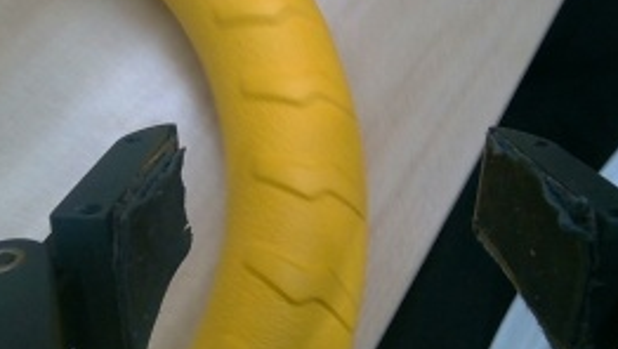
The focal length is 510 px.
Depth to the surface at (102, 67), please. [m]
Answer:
0.171 meters
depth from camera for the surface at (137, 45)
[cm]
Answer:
17.5 centimeters
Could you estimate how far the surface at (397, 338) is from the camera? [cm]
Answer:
19.3 centimeters
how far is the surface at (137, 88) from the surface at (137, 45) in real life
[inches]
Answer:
0.6 inches
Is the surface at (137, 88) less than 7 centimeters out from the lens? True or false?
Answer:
false
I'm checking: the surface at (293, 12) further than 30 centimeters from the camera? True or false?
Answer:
false
